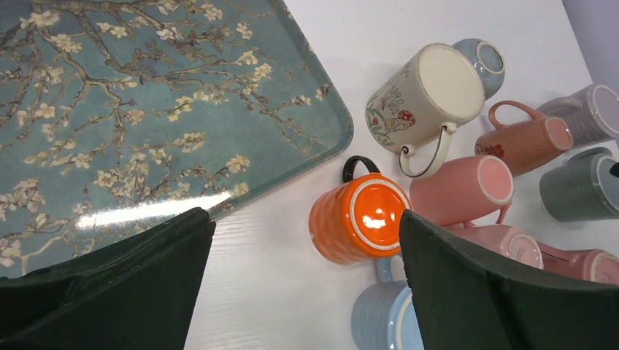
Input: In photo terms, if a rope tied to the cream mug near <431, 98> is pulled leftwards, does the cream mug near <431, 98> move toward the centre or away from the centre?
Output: Toward the centre.
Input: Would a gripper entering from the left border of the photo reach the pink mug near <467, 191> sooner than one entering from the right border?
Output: No.
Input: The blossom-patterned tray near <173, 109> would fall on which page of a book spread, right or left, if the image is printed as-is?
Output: Left.
